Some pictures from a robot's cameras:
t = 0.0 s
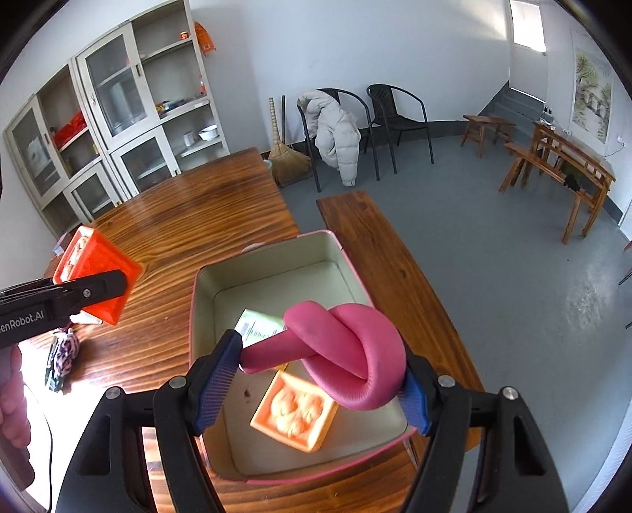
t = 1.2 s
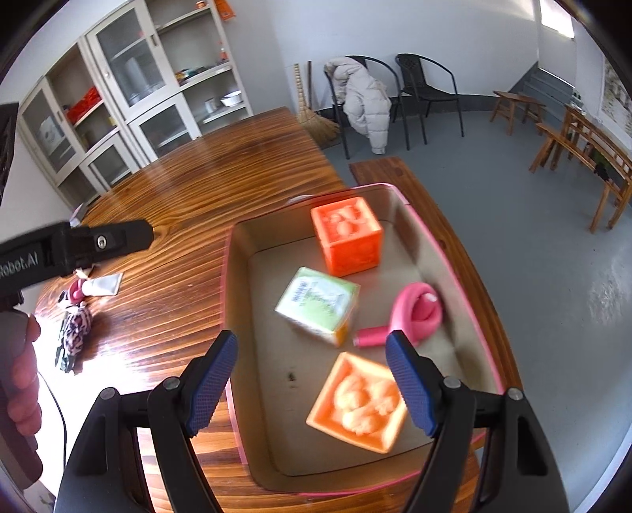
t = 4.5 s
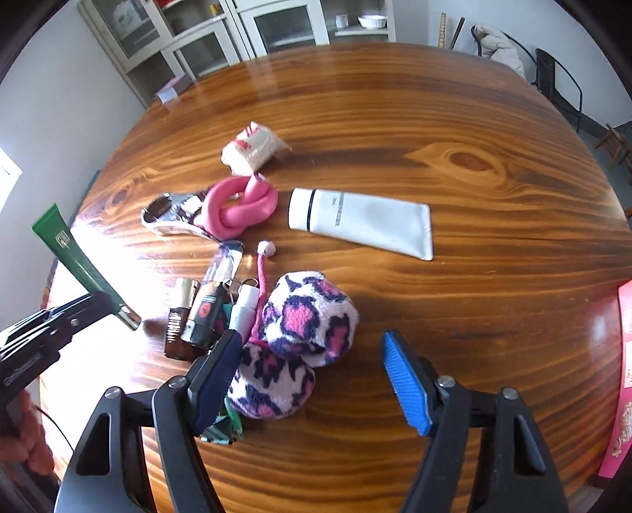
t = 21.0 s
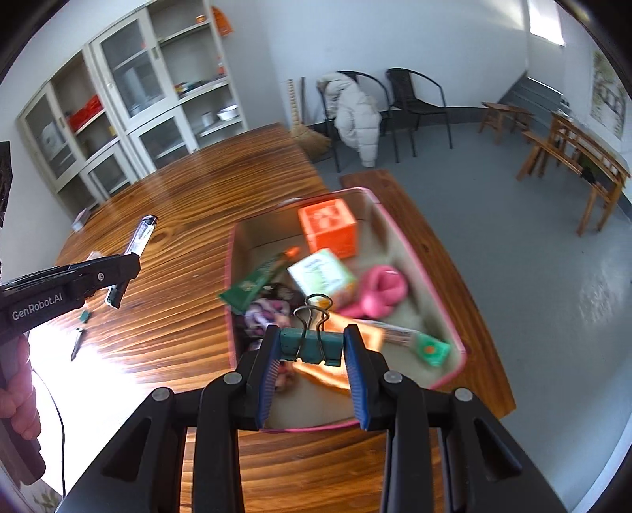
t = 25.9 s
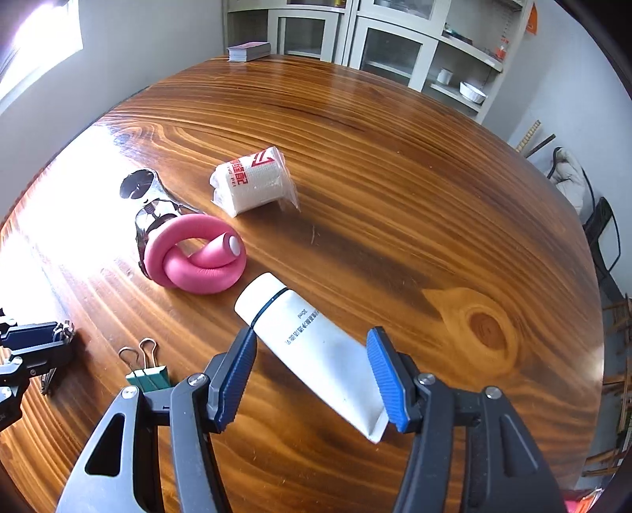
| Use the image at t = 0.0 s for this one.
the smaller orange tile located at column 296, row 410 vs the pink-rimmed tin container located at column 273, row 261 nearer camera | the smaller orange tile |
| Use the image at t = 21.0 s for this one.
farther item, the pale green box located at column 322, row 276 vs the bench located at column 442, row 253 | the bench |
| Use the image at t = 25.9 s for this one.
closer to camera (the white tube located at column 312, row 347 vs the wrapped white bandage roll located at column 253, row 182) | the white tube |
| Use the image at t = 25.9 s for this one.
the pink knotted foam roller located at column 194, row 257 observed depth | 126 mm |
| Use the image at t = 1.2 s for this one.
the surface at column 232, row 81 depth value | 1338 mm |
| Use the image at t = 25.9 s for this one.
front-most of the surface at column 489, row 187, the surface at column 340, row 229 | the surface at column 340, row 229 |
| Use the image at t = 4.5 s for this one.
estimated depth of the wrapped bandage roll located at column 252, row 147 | 187 mm |
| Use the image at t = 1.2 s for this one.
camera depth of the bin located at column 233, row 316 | 194 mm |
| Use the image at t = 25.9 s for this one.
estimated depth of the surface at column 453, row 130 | 290 mm |
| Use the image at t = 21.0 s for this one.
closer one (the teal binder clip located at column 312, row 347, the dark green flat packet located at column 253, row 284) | the teal binder clip |
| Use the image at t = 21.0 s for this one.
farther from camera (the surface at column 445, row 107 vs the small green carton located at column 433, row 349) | the surface at column 445, row 107 |
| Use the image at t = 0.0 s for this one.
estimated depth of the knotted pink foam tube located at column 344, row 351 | 95 mm |
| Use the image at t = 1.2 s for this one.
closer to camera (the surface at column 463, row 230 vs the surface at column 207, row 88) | the surface at column 463, row 230 |
